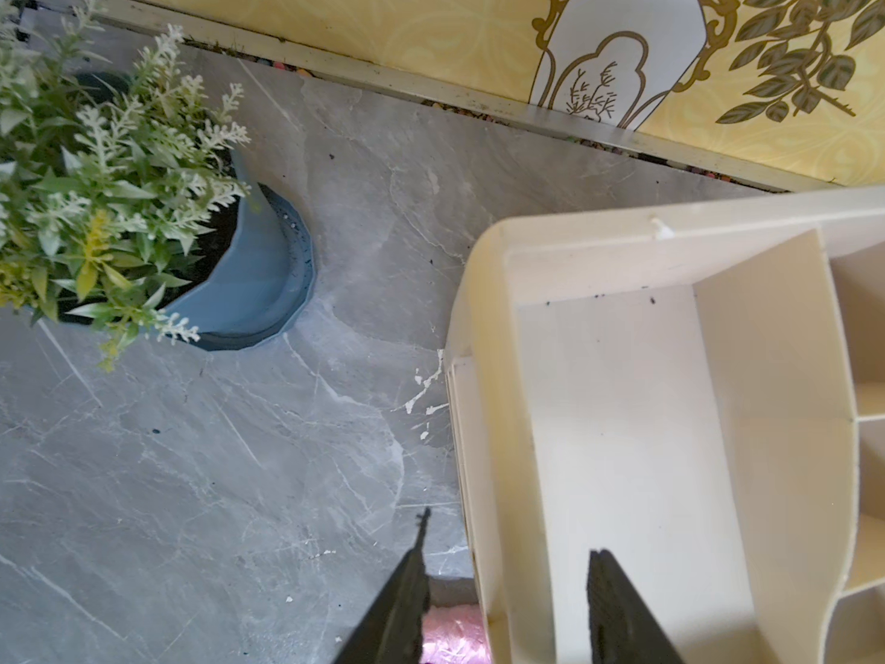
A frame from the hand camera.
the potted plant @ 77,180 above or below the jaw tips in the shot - above
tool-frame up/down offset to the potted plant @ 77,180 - up: 7 centimetres
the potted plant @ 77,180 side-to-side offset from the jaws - left: 17 centimetres
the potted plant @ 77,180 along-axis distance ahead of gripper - 11 centimetres
